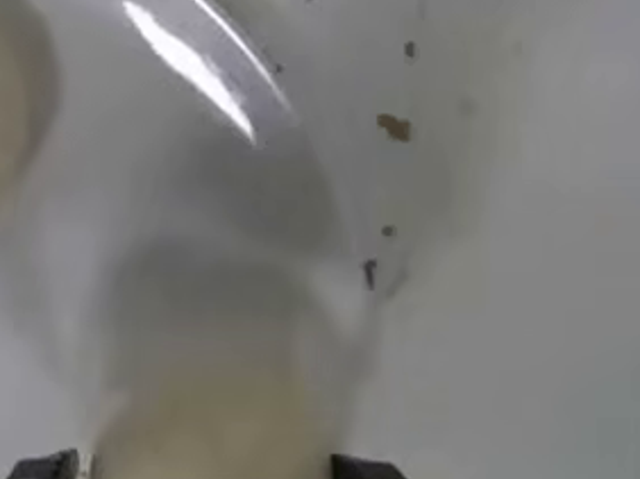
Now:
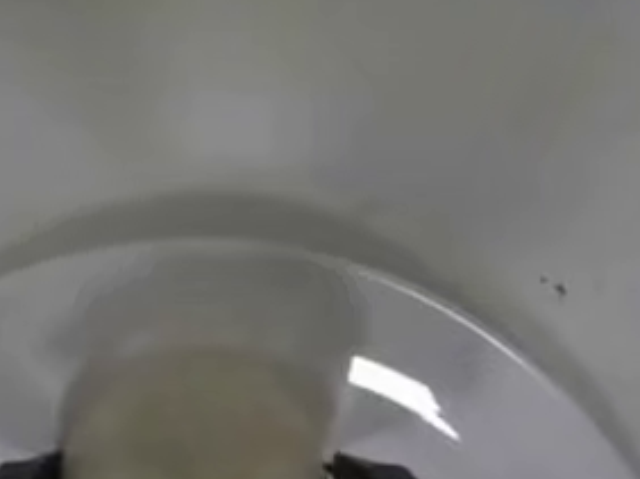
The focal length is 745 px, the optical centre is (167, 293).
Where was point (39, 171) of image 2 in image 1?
out of view
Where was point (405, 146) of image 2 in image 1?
out of view
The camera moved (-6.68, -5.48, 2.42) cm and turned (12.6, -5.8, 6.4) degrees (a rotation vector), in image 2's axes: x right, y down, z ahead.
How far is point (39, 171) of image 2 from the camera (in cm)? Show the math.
In image 1: out of view, so can't triangulate
Depth ≈ 25.0 cm
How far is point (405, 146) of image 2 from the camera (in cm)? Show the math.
In image 1: out of view, so can't triangulate
Depth ≈ 26.5 cm
